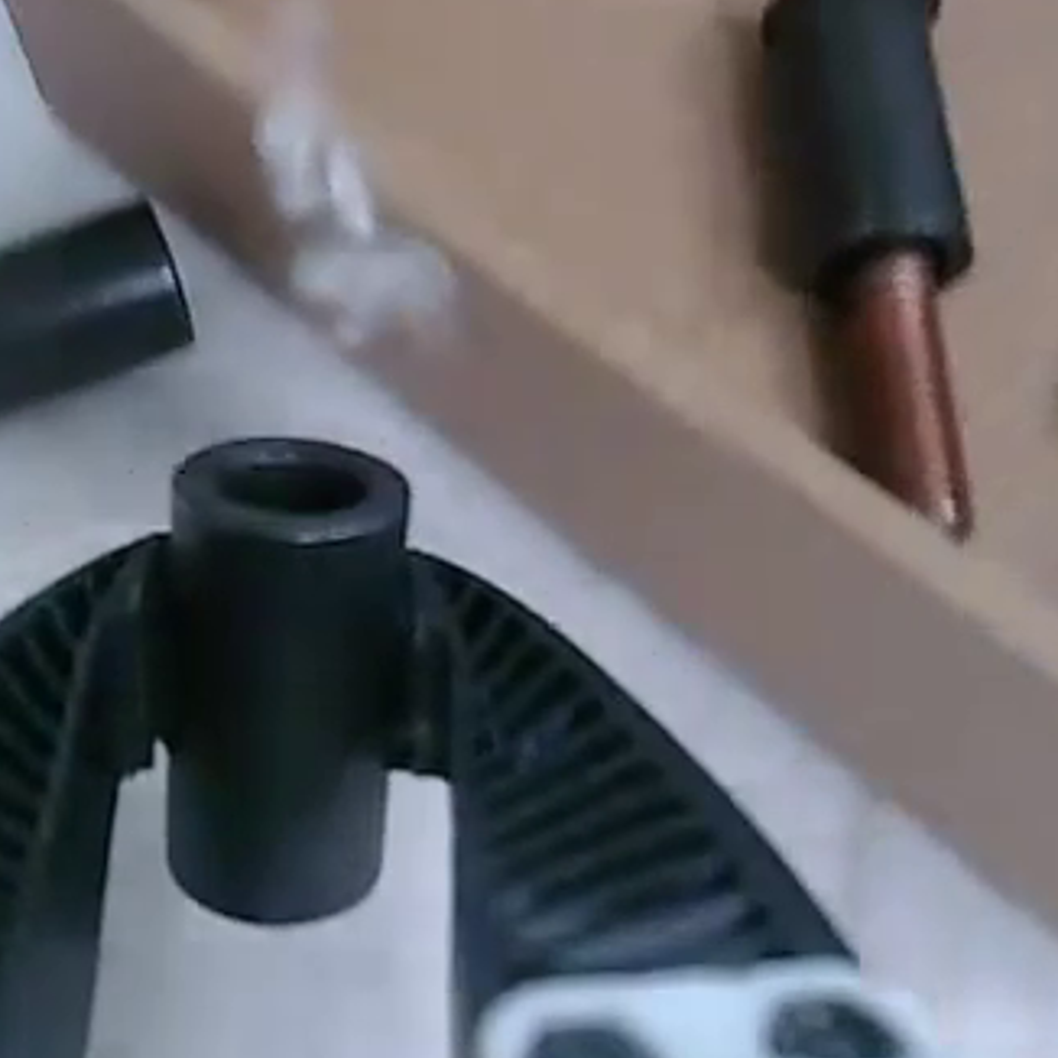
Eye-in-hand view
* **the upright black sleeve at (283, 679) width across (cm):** 1.8
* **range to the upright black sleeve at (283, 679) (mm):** 112
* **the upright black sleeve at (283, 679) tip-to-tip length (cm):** 3.9
